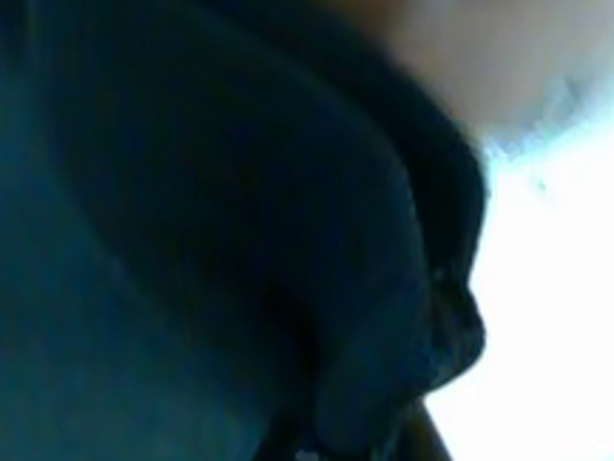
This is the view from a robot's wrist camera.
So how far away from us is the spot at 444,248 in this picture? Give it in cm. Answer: Looks like 12.4 centimetres.
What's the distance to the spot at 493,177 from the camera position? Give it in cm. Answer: I'd say 11.8 centimetres.
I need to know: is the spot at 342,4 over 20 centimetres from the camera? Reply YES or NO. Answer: NO
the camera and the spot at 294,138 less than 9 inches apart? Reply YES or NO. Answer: YES
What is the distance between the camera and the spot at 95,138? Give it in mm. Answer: The spot at 95,138 sits about 123 millimetres away.
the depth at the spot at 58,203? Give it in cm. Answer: Close to 13.1 centimetres.
